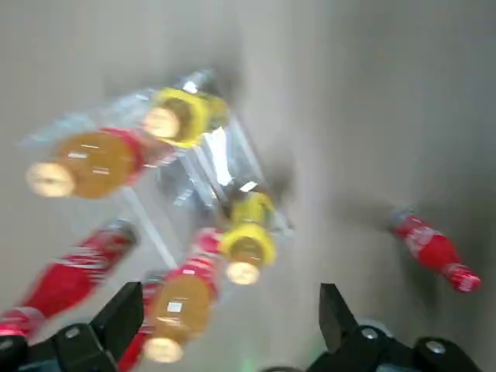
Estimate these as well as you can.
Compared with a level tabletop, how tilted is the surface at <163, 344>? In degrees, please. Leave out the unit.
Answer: 16
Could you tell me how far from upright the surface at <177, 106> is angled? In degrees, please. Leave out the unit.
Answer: 23
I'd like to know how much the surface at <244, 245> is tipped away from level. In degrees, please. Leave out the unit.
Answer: 50
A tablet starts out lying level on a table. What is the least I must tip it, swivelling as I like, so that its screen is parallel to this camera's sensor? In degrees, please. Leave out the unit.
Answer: 18
